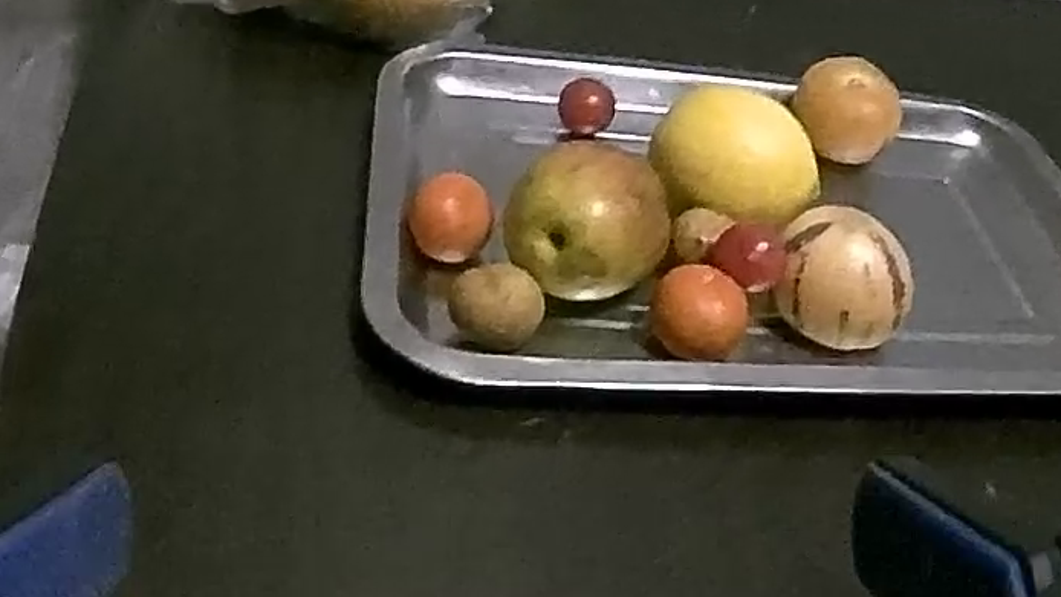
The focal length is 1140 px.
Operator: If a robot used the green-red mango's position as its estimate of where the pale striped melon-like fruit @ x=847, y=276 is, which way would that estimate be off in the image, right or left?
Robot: left
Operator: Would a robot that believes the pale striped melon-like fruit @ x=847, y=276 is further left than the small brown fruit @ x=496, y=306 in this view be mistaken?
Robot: yes
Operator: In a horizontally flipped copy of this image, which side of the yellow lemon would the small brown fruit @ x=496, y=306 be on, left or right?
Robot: right
